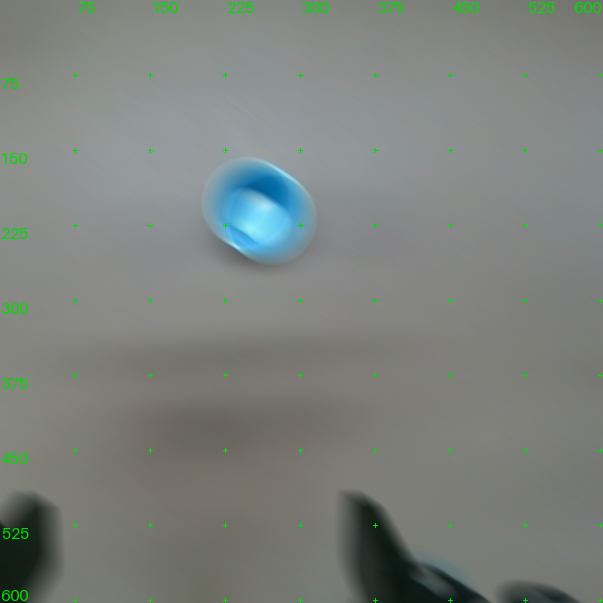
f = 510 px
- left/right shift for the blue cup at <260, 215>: 39mm right
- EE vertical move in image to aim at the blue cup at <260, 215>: Up
